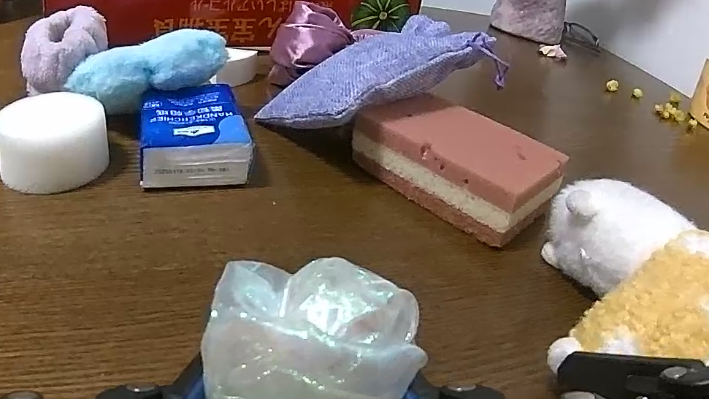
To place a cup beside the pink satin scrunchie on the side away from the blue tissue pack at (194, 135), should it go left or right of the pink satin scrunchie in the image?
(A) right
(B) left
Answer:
(A) right
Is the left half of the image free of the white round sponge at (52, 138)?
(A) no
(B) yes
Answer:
(A) no
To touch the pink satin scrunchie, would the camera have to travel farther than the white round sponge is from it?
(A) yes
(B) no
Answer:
(A) yes
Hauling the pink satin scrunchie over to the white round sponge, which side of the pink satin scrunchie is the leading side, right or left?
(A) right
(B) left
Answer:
(B) left
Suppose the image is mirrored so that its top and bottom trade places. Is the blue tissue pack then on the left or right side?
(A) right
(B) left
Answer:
(B) left
